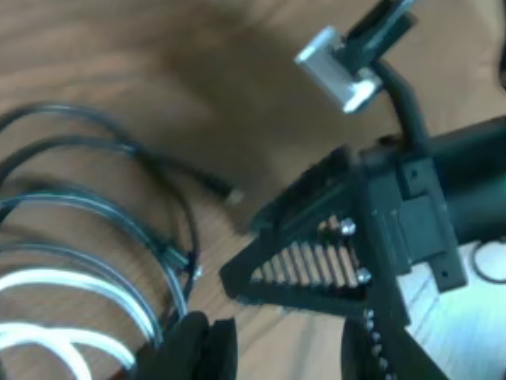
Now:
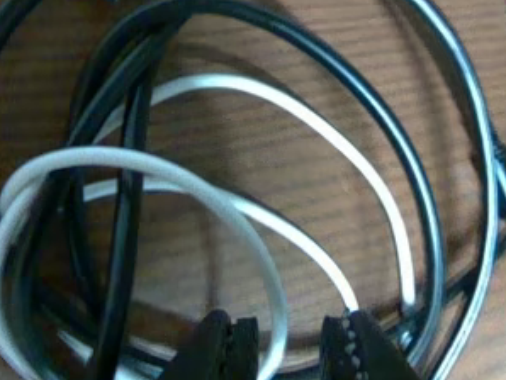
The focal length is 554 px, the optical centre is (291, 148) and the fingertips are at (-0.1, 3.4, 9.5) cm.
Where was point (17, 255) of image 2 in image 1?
out of view
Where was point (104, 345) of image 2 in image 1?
out of view
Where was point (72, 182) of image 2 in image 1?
out of view
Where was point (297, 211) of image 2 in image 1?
[74, 322]
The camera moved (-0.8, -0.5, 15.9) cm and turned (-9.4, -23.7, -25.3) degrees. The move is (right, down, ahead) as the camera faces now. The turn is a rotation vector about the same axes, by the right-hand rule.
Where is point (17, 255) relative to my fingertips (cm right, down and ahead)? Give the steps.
Match in image 1: out of view, so can't triangulate
Estimated depth: about 10.5 cm
Right of the camera = (x - centre x) * depth / focal length = (17 - 291) * 10.5 / 554 = -5.2 cm
Down from the camera = (y - centre y) * depth / focal length = (255 - 148) * 10.5 / 554 = 2.0 cm
Offset = (right, down, depth) - fingertips = (-5.2, 2.0, 10.5) - (-0.1, 3.4, 9.5) = (-5.1, -1.4, 1.0) cm
If I closed now, would that point be between the fingertips? no
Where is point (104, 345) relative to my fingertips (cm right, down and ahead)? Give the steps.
Match in image 1: out of view, so can't triangulate
Estimated depth: about 10.3 cm
Right of the camera = (x - centre x) * depth / focal length = (104 - 291) * 10.3 / 554 = -3.5 cm
Down from the camera = (y - centre y) * depth / focal length = (345 - 148) * 10.3 / 554 = 3.7 cm
Offset = (right, down, depth) - fingertips = (-3.5, 3.7, 10.3) - (-0.1, 3.4, 9.5) = (-3.4, 0.3, 0.8) cm
If I closed now, would that point be between the fingertips? maybe
